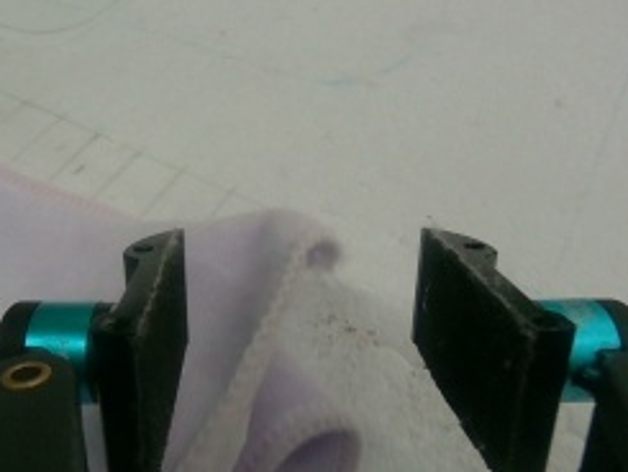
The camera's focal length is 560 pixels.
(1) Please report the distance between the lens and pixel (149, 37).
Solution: Roughly 23.0 centimetres.
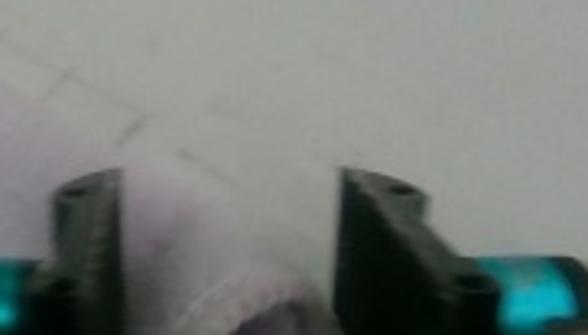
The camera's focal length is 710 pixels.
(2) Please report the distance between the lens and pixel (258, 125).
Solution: Roughly 13.1 centimetres.
